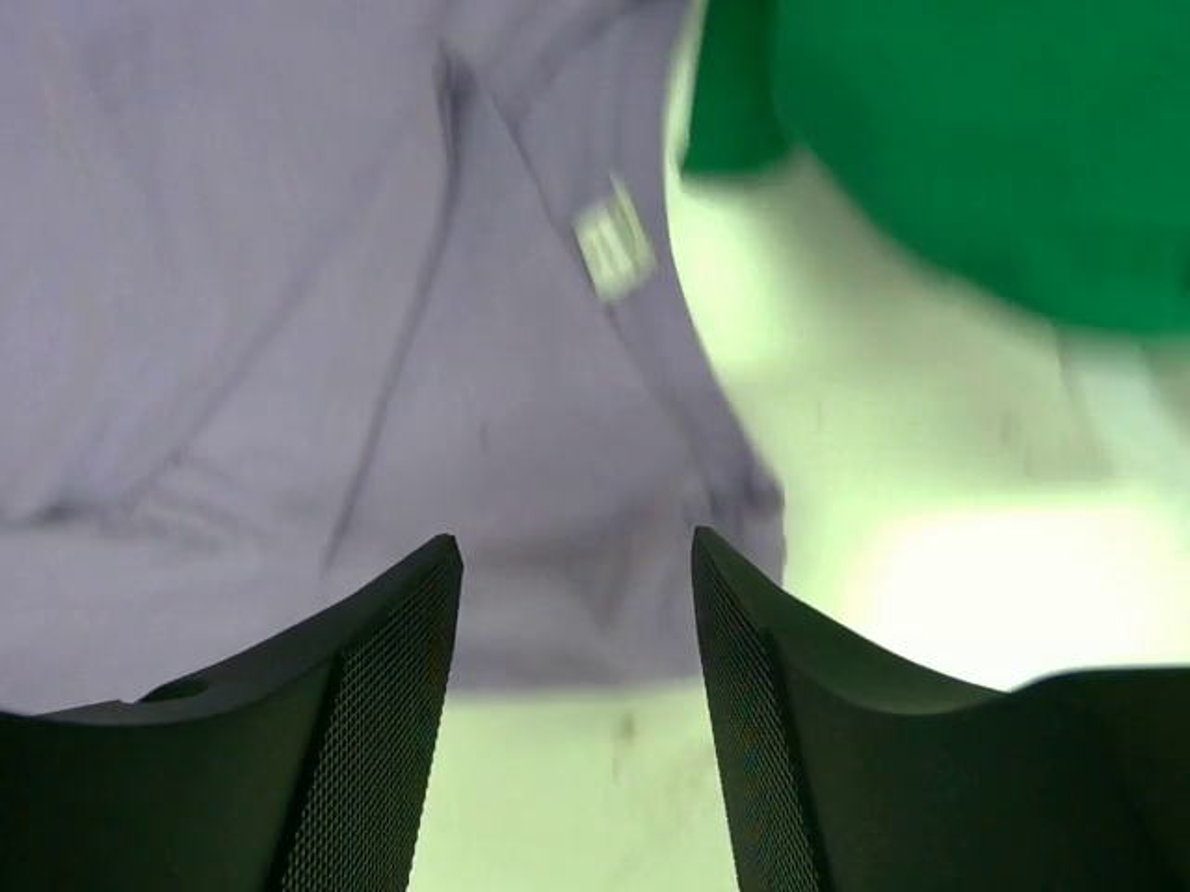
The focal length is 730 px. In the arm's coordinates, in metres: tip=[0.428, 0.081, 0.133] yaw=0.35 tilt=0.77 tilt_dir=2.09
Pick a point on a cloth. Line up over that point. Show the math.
Cloth: pixel (906, 110)
Where the gripper would land: (636, 470)
Offset right in the picture ≈ 0.086 m
Offset up in the picture ≈ 0.113 m
Picture right, in the arm's axes = (cos(yaw), sin(yaw)) = (cos(0.35), sin(0.35)) = (0.939, 0.343)
Picture up, in the arm's axes = (-sin(yaw), cos(yaw)) = (-0.343, 0.939)
Move = offset right * picture right + offset up * picture up = 0.086 * (0.939, 0.343) + 0.113 * (-0.343, 0.939) = (0.042, 0.136) m
New position = tip + move = (0.428, 0.081) + (0.042, 0.136) = (0.470, 0.217) m
Distance to move = sqrt(0.042^2 + 0.136^2) = 0.142 m
Lined up already (within 0.02 m)? 0.142 >= 0.02, so no
